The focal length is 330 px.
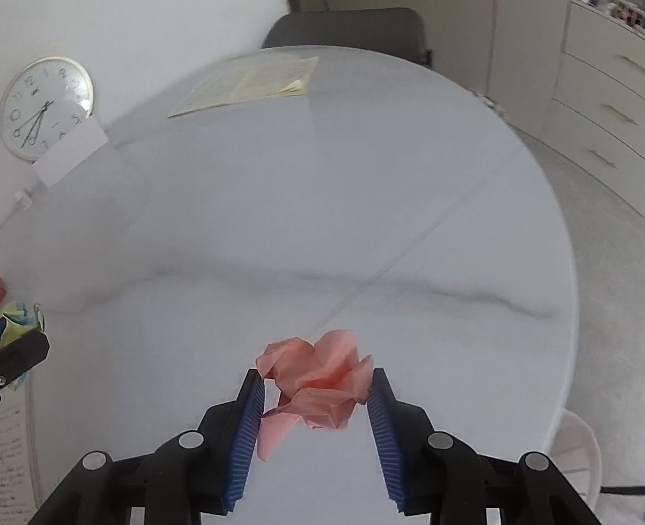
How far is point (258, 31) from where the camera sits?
82.5 centimetres

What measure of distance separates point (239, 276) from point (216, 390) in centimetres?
12.3

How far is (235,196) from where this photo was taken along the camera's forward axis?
0.422 m

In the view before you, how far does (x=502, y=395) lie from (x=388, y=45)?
83.7cm

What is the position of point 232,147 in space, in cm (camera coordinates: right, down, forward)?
(-14.1, -18.7, 49.6)

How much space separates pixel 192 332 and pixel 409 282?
0.732 feet

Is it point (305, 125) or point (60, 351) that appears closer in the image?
point (60, 351)

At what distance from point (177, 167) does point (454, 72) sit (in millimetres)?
1928

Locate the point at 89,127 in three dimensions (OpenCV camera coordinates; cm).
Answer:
(-53.4, -33.2, 58.4)

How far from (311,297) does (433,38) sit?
2.075 m

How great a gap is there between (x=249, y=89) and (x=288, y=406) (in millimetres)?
679

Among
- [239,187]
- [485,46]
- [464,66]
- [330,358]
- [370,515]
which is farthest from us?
[464,66]

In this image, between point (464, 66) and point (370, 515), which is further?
point (464, 66)

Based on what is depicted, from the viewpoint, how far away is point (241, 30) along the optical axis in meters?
0.788

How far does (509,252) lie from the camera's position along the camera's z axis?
317 mm

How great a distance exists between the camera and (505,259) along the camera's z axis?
1.029 ft

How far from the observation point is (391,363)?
0.269 meters

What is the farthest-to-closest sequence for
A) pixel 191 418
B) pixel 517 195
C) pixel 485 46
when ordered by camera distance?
pixel 485 46
pixel 517 195
pixel 191 418

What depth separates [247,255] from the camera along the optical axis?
359mm

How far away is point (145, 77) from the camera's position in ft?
2.239

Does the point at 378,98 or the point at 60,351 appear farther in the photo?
the point at 378,98

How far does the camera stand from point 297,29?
80.2 cm

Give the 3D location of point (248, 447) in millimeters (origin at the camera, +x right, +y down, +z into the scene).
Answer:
(-21, 53, 83)
